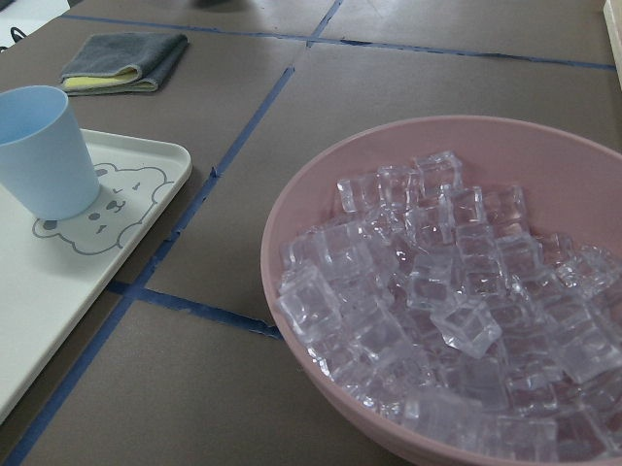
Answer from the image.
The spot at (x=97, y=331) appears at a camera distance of 0.298 m.
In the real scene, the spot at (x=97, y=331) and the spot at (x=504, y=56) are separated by 0.486 m, point to point.
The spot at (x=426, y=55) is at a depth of 0.515 m.
